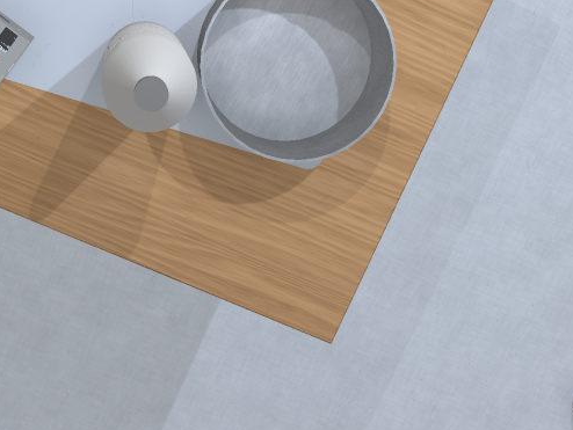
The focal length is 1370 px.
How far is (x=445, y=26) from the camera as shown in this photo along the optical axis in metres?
1.518

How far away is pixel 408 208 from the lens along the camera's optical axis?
2.236 m

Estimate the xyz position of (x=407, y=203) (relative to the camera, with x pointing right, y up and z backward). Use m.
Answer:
(0.196, 0.019, -2.235)

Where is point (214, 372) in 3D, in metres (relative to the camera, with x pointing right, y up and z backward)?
(-0.119, -0.259, -2.254)

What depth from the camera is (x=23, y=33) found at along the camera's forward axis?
1.429 m

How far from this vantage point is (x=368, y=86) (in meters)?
1.501

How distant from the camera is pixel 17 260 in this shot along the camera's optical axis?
2178mm

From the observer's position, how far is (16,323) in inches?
86.54

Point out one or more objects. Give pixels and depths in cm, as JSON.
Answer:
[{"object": "bottle", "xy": [147, 78], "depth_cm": 118.1}, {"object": "pot", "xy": [303, 51], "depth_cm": 150.1}]

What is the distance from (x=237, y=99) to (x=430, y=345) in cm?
90.6

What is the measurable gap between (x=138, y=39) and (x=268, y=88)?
0.923 ft

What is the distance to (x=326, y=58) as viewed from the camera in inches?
59.26

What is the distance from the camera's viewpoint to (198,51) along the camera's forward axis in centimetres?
144.1

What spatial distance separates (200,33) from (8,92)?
0.217 metres
